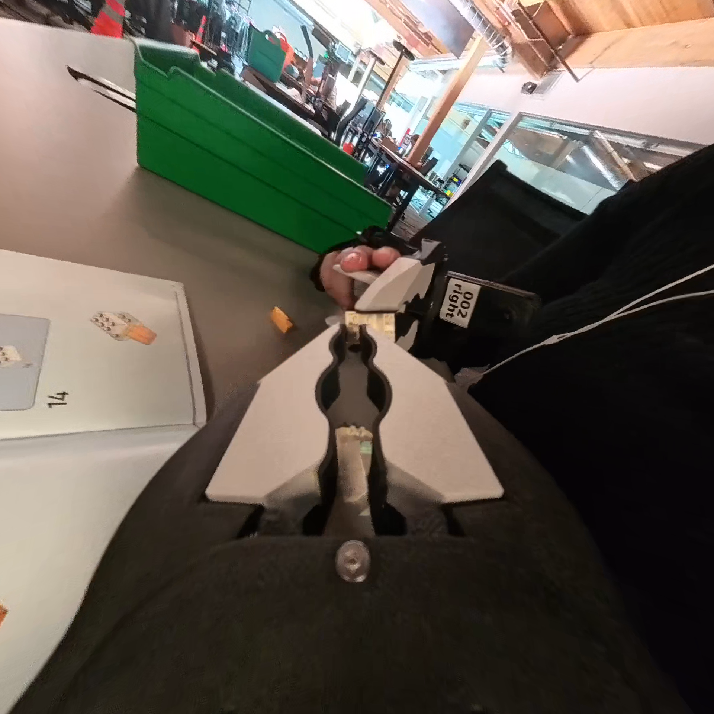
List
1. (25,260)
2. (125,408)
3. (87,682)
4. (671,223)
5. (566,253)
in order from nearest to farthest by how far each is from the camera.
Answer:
(87,682), (125,408), (25,260), (671,223), (566,253)

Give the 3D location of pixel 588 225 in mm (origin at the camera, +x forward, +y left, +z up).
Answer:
(340, -263, 150)

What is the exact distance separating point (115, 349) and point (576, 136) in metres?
6.428

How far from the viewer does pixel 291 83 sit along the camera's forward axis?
138.28 inches

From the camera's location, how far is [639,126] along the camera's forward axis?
11.441ft

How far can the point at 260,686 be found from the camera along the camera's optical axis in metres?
0.038

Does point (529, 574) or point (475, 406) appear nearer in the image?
point (529, 574)

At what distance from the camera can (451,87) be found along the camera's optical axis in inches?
193.56

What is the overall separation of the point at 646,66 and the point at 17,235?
6.058 metres

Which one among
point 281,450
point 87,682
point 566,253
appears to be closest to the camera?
point 87,682

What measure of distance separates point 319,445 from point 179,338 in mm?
158

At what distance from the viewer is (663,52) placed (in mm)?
3450

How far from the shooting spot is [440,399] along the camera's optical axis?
0.295ft

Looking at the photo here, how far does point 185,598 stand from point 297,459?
31 mm

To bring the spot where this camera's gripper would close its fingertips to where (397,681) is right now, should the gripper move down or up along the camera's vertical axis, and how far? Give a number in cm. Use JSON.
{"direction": "down", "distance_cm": 5.7}

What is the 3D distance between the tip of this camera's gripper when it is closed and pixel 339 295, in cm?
10.3

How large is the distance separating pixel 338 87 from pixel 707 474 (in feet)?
20.329

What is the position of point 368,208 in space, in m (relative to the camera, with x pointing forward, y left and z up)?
(0.370, -0.014, 0.183)

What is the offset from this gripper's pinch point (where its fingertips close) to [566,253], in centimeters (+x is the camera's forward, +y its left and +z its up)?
(20.2, -24.8, 10.7)

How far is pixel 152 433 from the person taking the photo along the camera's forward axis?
140 mm

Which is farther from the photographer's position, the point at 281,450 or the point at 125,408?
the point at 125,408

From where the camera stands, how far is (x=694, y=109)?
3073 millimetres

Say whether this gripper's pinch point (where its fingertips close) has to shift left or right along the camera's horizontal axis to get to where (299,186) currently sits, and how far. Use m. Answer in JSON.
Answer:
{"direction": "left", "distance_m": 0.067}

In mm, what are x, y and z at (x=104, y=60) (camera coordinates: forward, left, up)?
(580, 490, 575)

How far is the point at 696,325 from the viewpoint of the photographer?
0.678 feet

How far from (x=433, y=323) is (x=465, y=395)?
21.9 centimetres

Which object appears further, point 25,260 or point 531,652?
point 25,260
